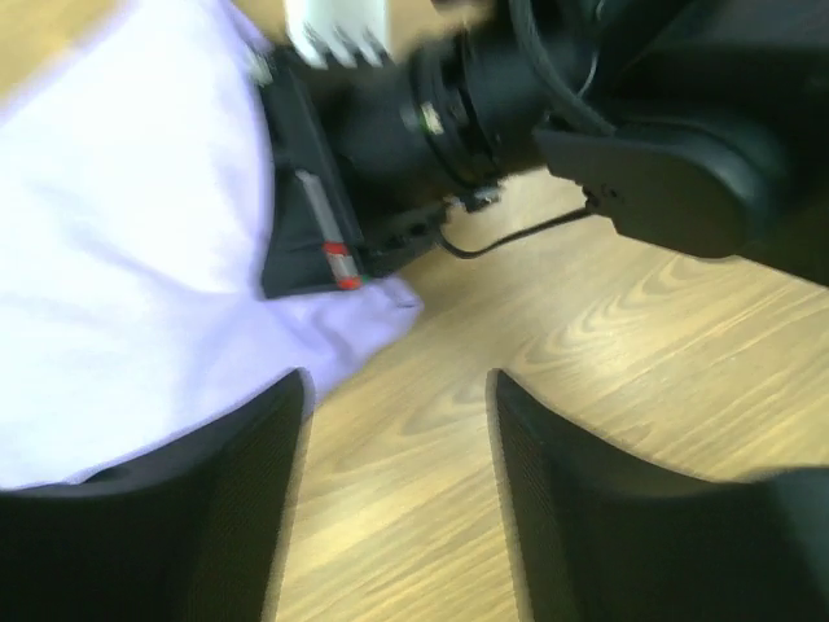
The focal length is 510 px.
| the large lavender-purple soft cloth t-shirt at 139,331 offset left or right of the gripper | left by 15.2cm |
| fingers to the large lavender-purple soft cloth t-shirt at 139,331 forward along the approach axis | 9.6cm |
